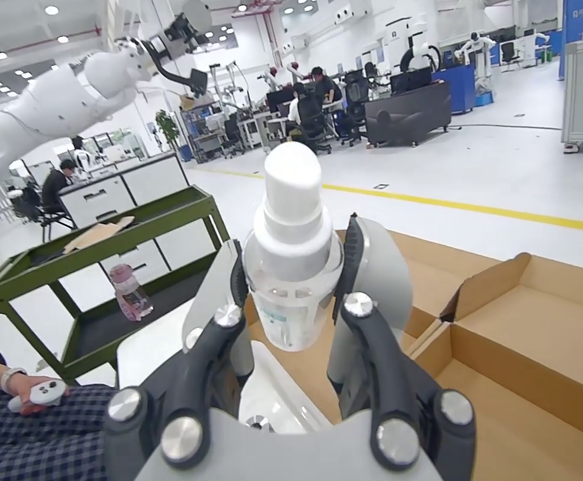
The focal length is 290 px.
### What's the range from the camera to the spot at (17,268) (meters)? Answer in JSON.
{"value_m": 0.88}

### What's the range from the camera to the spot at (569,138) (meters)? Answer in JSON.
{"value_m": 1.99}

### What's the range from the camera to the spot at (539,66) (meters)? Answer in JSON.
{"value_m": 4.78}

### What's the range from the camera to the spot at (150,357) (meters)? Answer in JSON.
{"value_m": 0.62}

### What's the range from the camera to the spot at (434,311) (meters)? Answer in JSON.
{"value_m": 0.40}

